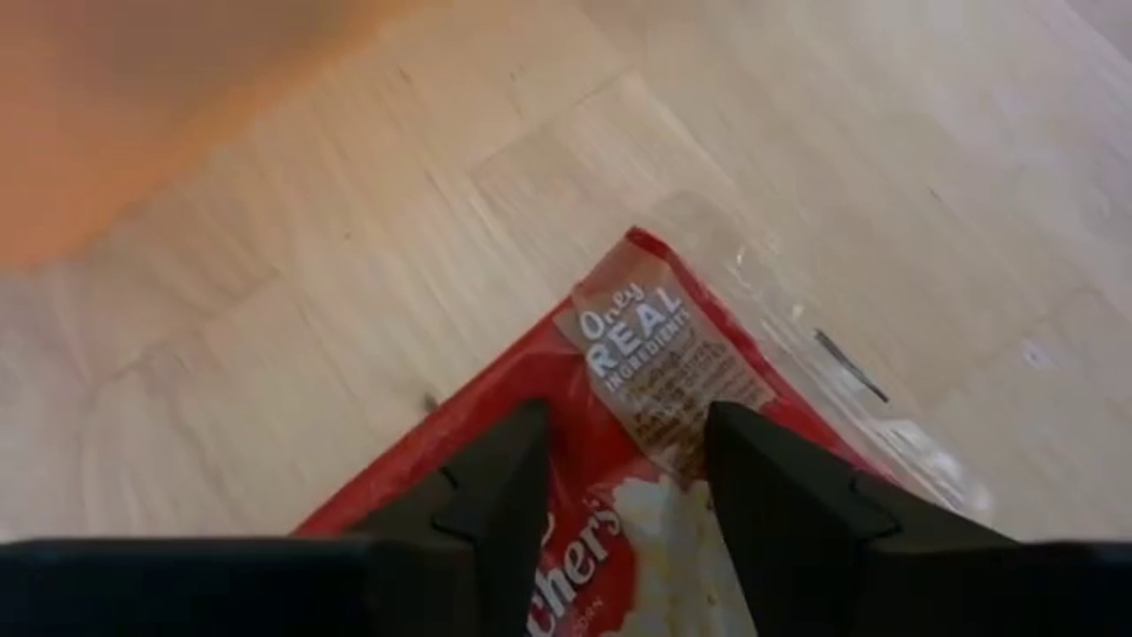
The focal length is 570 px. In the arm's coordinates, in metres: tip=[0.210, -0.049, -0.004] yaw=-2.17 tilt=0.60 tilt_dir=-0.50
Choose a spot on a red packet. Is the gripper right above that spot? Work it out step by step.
Red packet: pixel (665, 393)
Going straight down, the gripper lands at: (624, 417)
Offset right in the image: about 0.008 m
Offset up in the image: about 0.004 m
Image right, in the arm's axes = (cos(yaw), sin(yaw)) = (cos(-2.17), sin(-2.17)) = (-0.564, -0.826)
Image up, in the arm's axes = (-sin(yaw), cos(yaw)) = (0.826, -0.564)
Move = offset right * image right + offset up * image up = 0.008 * (-0.564, -0.826) + 0.004 * (0.826, -0.564) = (-0.001, -0.009) m
Target = tip + move = (0.210, -0.049) + (-0.001, -0.009) = (0.209, -0.058) m
Length of the move = sqrt((-0.001)^2 + (-0.009)^2) = 0.009 m
Lined up (within 0.02 m)? 0.009 < 0.02, so yes
